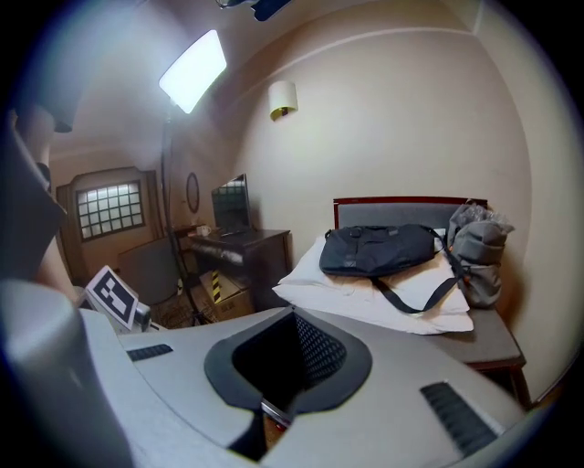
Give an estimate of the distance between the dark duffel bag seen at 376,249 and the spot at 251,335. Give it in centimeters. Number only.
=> 56.8
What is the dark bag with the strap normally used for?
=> carrying belongings
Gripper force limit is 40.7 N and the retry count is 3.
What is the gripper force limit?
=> 40.7 N
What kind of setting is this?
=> It is an indoor room with plain light-coloured walls and some furniture.
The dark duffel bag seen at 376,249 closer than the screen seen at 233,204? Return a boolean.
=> true
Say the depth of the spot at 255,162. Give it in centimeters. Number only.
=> 117.9
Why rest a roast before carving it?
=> Resting lets the juices settle so the meat stays moist.
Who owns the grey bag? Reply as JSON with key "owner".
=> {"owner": "can't tell from the photo"}
